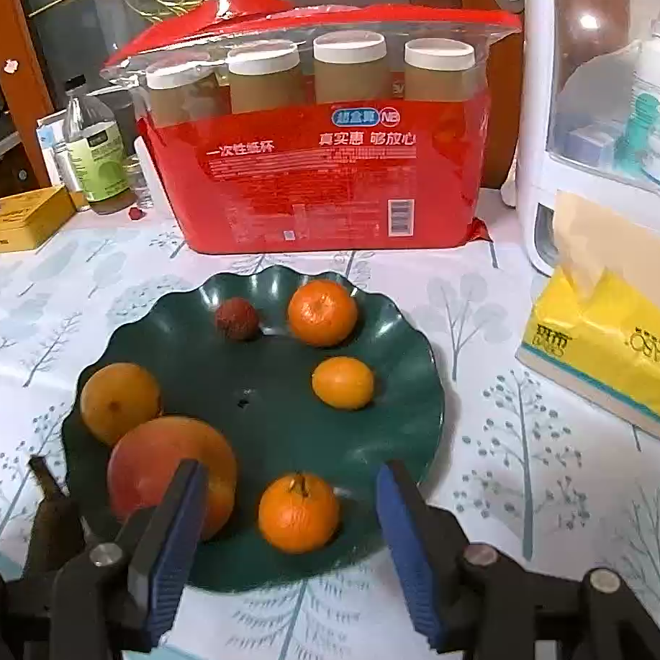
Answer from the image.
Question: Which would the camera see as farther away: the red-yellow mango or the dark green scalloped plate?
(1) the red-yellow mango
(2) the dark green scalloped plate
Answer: (2)

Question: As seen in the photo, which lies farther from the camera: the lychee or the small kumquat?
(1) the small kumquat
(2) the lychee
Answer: (2)

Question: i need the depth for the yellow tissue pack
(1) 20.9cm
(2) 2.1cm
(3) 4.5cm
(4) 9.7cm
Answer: (1)

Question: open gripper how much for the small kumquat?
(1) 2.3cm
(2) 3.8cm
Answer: (2)

